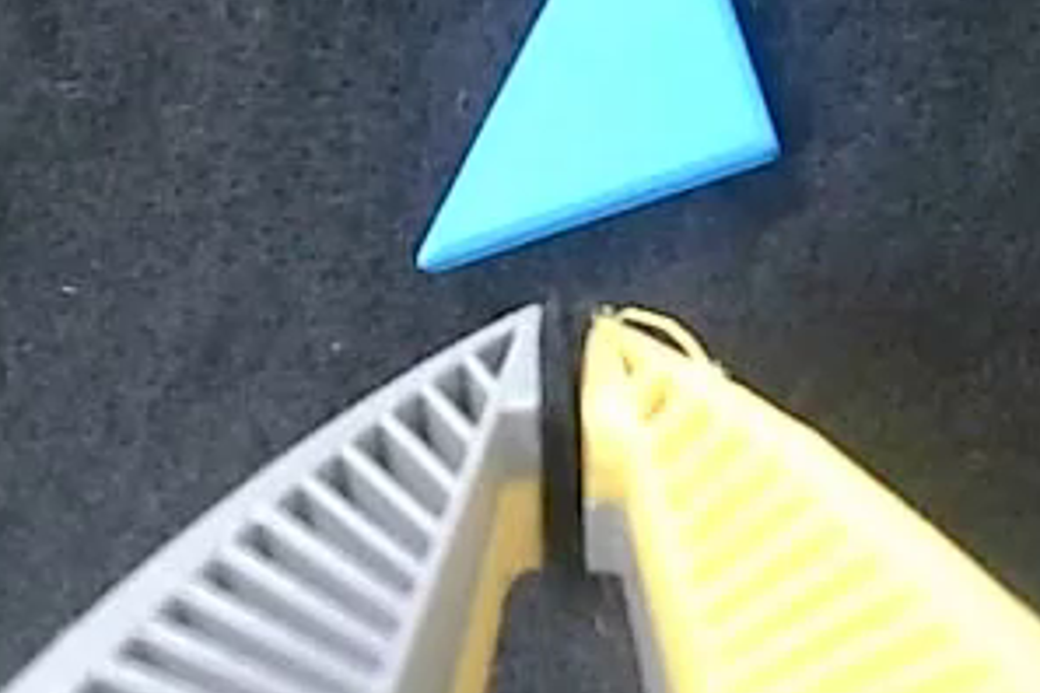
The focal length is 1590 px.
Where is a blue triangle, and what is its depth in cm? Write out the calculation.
Location: (614, 68)
Edge pixels: (527, 28), (776, 155)
Span in the image = √((776 − 527)² + (155 − 28)²) = 280 px
True span ≈ 2.5 cm
Distance = focal length × true span ÷ span in the image = 1590 × 2.5 ÷ 280 = 14.2 cm
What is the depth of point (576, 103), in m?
0.141
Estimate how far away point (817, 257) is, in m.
0.141
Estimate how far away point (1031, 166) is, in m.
0.139
